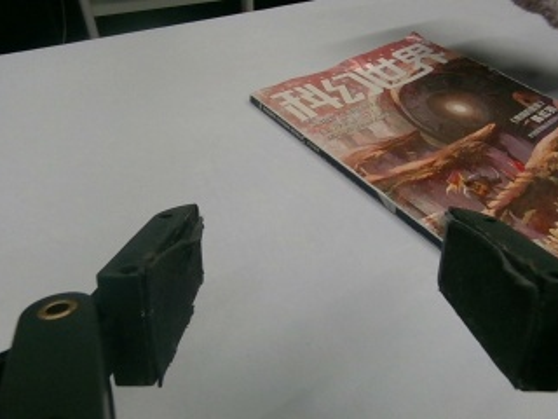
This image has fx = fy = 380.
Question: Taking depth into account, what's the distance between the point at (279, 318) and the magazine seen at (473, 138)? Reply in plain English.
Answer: Just about 18.6 cm.

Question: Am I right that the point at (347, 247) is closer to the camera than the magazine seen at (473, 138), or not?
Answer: yep

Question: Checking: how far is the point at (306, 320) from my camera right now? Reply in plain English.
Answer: Close to 15.9 cm.

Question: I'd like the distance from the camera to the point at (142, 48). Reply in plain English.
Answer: It's roughly 35.2 cm from the lens.

